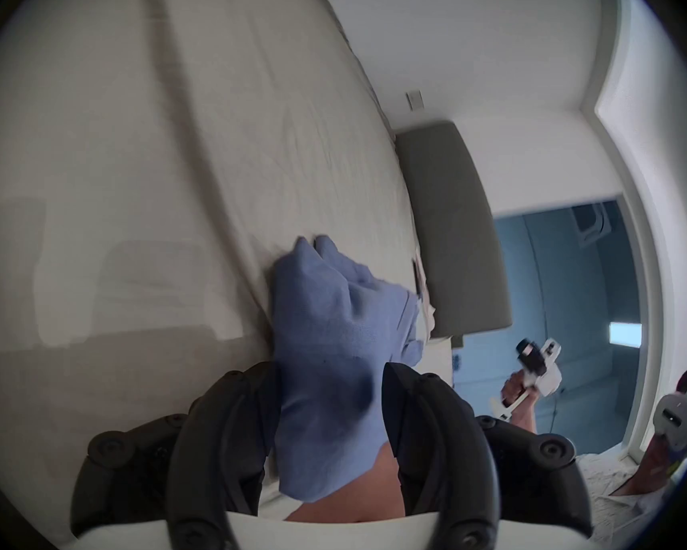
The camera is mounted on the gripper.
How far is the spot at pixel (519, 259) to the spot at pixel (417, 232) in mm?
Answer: Looks like 4776 millimeters.
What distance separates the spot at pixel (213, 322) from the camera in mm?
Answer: Looks like 98 millimeters.
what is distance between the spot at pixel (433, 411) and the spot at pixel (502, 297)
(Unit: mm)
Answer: It's about 1308 millimeters.
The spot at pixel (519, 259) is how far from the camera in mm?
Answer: 4338 millimeters, roughly.
